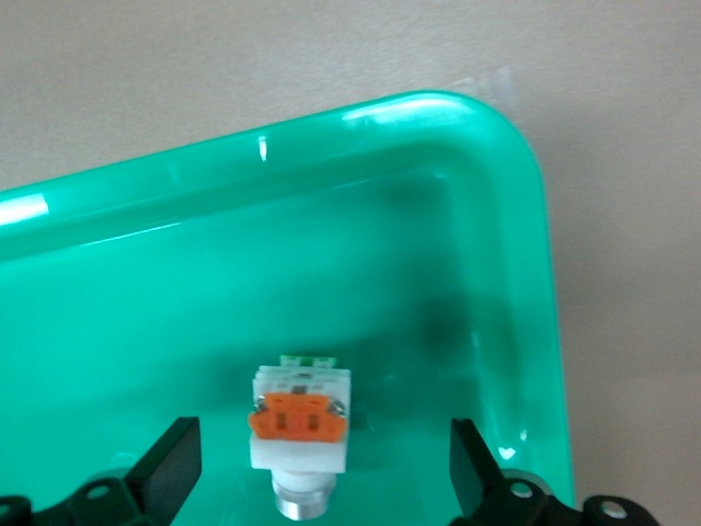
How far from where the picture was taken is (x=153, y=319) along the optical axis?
0.575 ft

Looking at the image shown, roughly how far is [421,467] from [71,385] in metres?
0.161

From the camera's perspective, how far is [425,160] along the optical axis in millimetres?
148

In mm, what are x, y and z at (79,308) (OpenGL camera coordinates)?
(-114, -17, -175)

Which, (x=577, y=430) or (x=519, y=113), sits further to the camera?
(x=577, y=430)

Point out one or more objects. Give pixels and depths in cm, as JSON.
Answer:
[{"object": "green tray", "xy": [460, 220], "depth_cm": 15.6}]

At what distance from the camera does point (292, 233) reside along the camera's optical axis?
0.531 feet

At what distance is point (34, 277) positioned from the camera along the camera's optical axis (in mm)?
172

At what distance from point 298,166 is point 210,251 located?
5.9cm

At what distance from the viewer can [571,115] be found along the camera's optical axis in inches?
5.78

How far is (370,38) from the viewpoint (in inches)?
5.60

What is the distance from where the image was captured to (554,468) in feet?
0.516

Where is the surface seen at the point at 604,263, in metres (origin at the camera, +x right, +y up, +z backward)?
(0.096, 0.002, -0.162)

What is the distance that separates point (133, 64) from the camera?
5.83 inches

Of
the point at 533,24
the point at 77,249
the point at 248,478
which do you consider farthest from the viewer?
the point at 248,478

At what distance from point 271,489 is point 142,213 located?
14.0 cm

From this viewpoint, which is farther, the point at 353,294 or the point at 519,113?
the point at 353,294

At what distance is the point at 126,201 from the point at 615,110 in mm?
166
